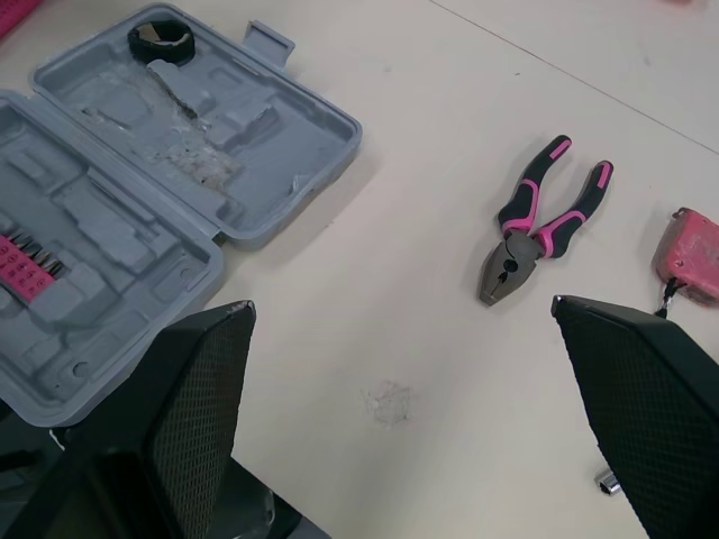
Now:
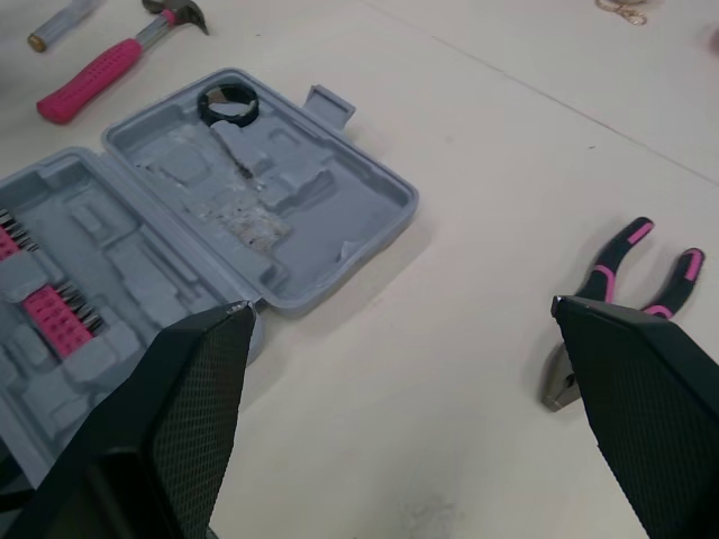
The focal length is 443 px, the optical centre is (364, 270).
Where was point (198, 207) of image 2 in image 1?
[144, 149]
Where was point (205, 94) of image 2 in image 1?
[135, 31]
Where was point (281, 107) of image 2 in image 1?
[218, 44]
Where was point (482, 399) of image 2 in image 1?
[430, 307]
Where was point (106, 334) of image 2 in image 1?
[68, 276]
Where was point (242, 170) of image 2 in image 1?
[185, 110]
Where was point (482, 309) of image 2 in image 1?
[426, 229]
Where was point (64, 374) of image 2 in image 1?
[31, 316]
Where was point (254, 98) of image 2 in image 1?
[188, 33]
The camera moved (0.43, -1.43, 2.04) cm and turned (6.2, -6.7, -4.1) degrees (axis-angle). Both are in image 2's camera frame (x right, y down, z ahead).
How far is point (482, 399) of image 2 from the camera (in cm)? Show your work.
Same point in image 1: (430, 307)
Lens distortion: small
Without the rotation = (430, 307) rotated by (-6.2, 6.7, 4.1) degrees = (481, 364)
Shift in y = 364 - 399 = -35 px
Pixels from centre = 364 - 270 = 94 px
Depth = (focal length * move down - pixels from centre * move ahead) / shift = (443 * (-1.43) - 94 * 2.04) / (-35) = (-633.49 - 191.76) / (-35) = -825.25 / (-35) = 23.6 cm
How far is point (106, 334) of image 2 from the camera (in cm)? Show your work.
Same point in image 1: (68, 276)
Lens distortion: small
Without the rotation = (68, 276) rotated by (-6.2, 6.7, 4.1) degrees = (135, 304)
Shift in y = 304 - 334 = -30 px
Pixels from centre = 304 - 270 = 34 px
Depth = (focal length * move down - pixels from centre * move ahead) / shift = (443 * (-1.43) - 34 * 2.04) / (-30) = (-633.49 - 69.36) / (-30) = -702.85 / (-30) = 23.4 cm
